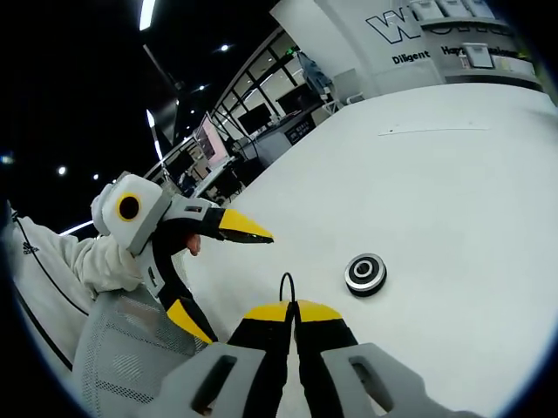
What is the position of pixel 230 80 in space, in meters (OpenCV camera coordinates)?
(-1.392, -3.253, 3.479)

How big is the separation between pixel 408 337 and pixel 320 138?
2.271 feet

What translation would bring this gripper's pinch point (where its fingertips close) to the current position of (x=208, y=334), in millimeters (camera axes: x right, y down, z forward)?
(-67, 35, -10)

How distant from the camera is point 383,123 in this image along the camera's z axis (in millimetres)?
458

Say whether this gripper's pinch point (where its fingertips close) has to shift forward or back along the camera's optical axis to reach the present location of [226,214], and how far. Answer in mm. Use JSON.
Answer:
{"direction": "forward", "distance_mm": 34}

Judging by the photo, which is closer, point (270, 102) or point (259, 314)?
point (259, 314)

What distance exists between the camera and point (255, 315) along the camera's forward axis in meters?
0.080

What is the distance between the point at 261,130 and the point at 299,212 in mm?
2645

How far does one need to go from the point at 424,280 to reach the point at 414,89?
3.204 ft

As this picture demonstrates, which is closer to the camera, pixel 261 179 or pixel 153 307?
pixel 153 307

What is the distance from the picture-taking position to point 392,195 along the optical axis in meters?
0.237

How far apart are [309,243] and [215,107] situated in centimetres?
546.8

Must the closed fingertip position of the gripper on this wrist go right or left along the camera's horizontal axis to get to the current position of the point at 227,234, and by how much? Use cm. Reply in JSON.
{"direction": "left", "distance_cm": 5.7}

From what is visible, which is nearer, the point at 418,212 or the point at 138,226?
the point at 138,226

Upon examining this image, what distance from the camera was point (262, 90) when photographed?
11.589 feet

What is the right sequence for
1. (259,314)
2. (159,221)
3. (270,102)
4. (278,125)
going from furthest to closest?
(270,102)
(278,125)
(159,221)
(259,314)

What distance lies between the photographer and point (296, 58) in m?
2.522

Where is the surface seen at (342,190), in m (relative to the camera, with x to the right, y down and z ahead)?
(0.099, -0.043, 0.323)

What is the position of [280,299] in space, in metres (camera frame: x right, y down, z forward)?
(-0.009, 0.106, 0.213)

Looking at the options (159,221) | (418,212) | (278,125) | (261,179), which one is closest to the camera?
(159,221)

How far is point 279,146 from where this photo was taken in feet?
7.310

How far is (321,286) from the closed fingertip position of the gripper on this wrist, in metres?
0.084

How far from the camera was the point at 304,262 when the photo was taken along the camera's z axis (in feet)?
0.799

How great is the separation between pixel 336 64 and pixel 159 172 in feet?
17.149

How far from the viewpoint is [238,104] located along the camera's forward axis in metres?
4.229

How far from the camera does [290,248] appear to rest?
0.929 feet

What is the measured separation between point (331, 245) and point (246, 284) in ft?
0.483
